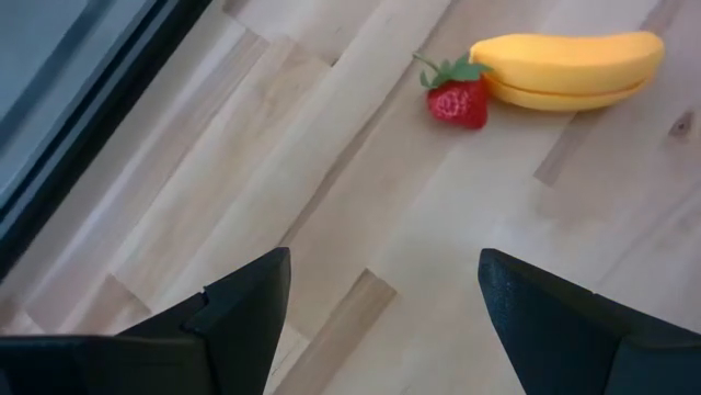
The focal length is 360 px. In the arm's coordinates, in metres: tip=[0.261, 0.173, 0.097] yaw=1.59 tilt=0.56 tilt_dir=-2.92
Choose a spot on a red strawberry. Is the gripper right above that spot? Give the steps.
Red strawberry: at (456, 98)
Spot straight below the gripper: (393, 267)
Gap right in the picture: about 0.035 m
Gap up in the picture: about 0.083 m
Picture right, in the arm's axes = (cos(yaw), sin(yaw)) = (cos(1.59), sin(1.59)) = (-0.019, 1.000)
Picture up, in the arm's axes = (-sin(yaw), cos(yaw)) = (-1.000, -0.019)
Move = gap right * picture right + gap up * picture up = 0.035 * (-0.019, 1.000) + 0.083 * (-1.000, -0.019) = (-0.084, 0.033) m
Target = tip + move = (0.261, 0.173) + (-0.084, 0.033) = (0.177, 0.206) m
Length of the move = sqrt((-0.084)^2 + 0.033^2) = 0.090 m
Lined up (within 0.02 m)? 0.090 >= 0.02, so no
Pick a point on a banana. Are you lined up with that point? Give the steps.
Banana: at (555, 72)
Spot straight below the gripper: (393, 267)
Gap right in the picture: about 0.082 m
Gap up in the picture: about 0.092 m
Picture right, in the arm's axes = (cos(yaw), sin(yaw)) = (cos(1.59), sin(1.59)) = (-0.019, 1.000)
Picture up, in the arm's axes = (-sin(yaw), cos(yaw)) = (-1.000, -0.019)
Move = gap right * picture right + gap up * picture up = 0.082 * (-0.019, 1.000) + 0.092 * (-1.000, -0.019) = (-0.094, 0.080) m
Target = tip + move = (0.261, 0.173) + (-0.094, 0.080) = (0.167, 0.253) m
Length of the move = sqrt((-0.094)^2 + 0.080^2) = 0.123 m
Lined up (within 0.02 m)? 0.123 >= 0.02, so no
